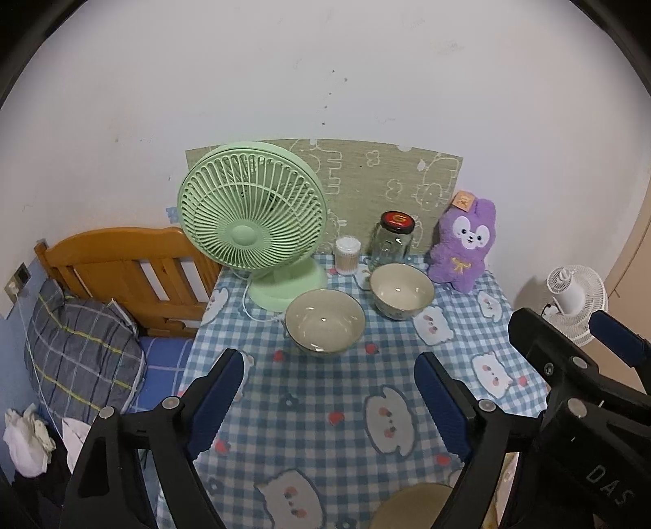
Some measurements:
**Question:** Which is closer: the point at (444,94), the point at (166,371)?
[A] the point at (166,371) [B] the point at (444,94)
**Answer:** B

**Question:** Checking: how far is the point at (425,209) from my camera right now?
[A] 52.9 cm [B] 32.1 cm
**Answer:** A

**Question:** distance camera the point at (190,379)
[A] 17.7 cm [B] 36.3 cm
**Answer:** B

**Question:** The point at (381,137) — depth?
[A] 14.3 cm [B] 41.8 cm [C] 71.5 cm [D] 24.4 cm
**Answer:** B

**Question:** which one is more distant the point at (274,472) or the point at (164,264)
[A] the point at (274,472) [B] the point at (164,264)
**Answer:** B

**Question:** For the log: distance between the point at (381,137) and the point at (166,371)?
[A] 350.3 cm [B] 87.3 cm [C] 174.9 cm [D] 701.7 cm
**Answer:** B

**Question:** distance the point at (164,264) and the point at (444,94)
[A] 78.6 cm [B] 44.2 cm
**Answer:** A

